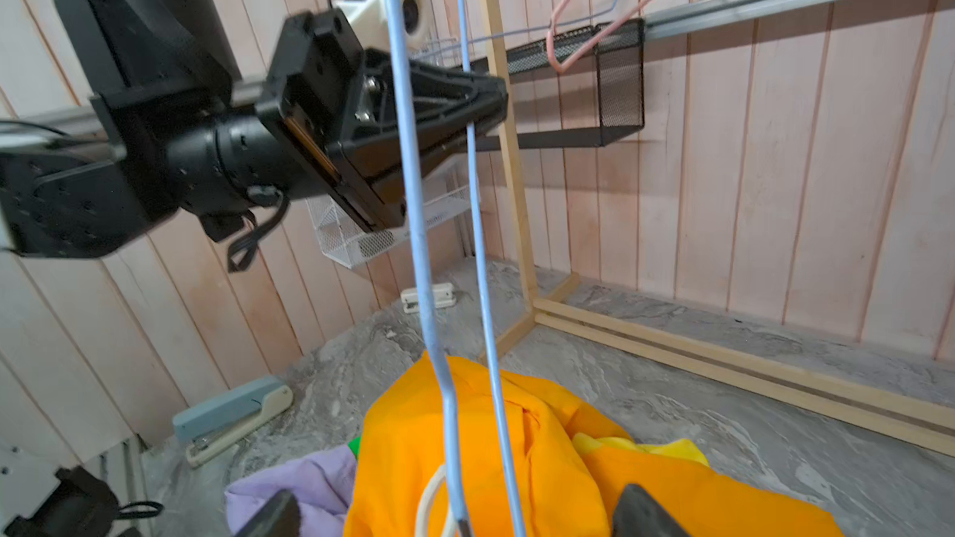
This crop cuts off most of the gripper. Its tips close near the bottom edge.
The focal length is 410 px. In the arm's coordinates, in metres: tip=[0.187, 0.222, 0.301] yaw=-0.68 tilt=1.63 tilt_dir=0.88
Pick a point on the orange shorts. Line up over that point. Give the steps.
Orange shorts: pixel (722, 525)
Where the gripper would land: below the image
Offset right in the image ≈ 0.111 m
Offset up in the image ≈ 0.091 m
Image right, in the arm's axes = (cos(yaw), sin(yaw)) = (cos(-0.68), sin(-0.68)) = (0.778, -0.629)
Image up, in the arm's axes = (-sin(yaw), cos(yaw)) = (0.629, 0.778)
Move = offset right × image right + offset up × image up = 0.111 × (0.778, -0.629) + 0.091 × (0.629, 0.778) = (0.144, 0.001) m
Goal = tip + move = (0.187, 0.222) + (0.144, 0.001) = (0.331, 0.223) m
Distance to move = √(0.144² + 0.001²) = 0.144 m
Lined up to begin with (within 0.02 m)? 0.144 ≥ 0.02, so no
